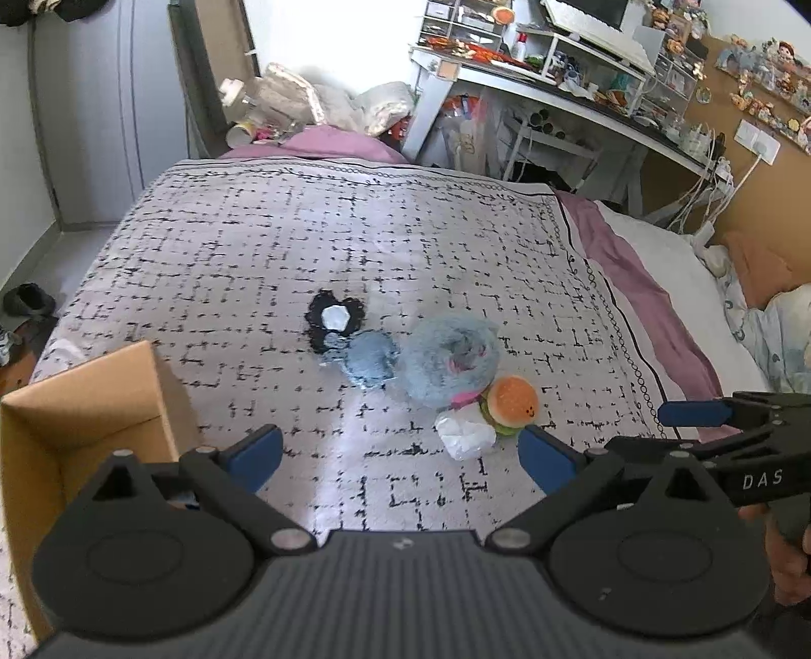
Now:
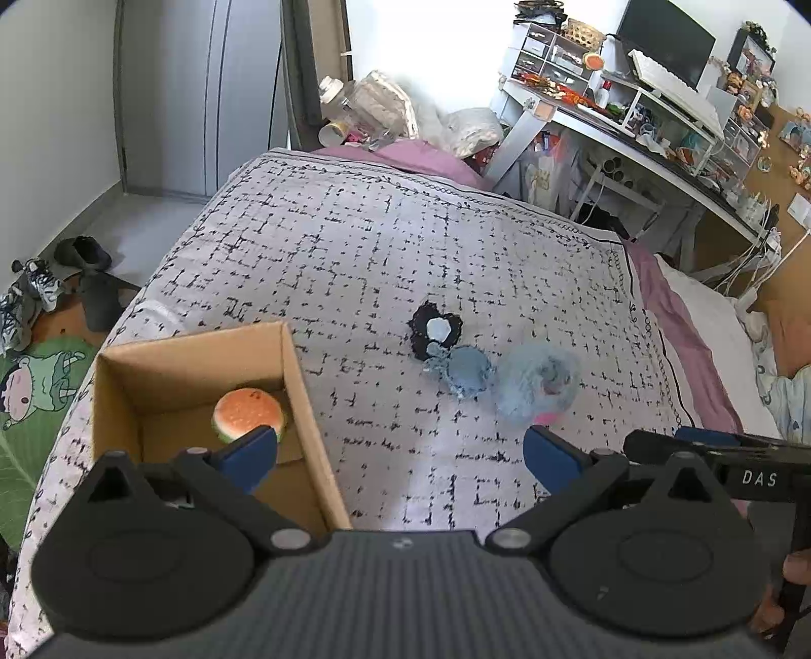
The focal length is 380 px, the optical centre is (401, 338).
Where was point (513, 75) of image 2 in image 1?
[420, 42]
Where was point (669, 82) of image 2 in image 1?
[588, 24]
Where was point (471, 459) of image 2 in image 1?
[382, 456]
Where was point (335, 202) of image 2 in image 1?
[234, 204]
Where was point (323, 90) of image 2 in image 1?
[224, 93]
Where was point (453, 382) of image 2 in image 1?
[353, 374]
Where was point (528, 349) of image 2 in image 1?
[432, 324]
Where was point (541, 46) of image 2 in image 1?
[445, 8]
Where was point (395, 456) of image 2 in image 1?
[297, 464]
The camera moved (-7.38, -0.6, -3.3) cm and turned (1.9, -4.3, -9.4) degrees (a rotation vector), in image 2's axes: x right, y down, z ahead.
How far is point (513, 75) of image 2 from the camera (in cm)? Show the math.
In image 1: (420, 42)
Lens distortion: too large to triangulate
Depth ≈ 78.9 cm
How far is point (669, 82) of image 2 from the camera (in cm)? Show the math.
In image 1: (588, 24)
Lens distortion: too large to triangulate
Depth ≈ 66.0 cm
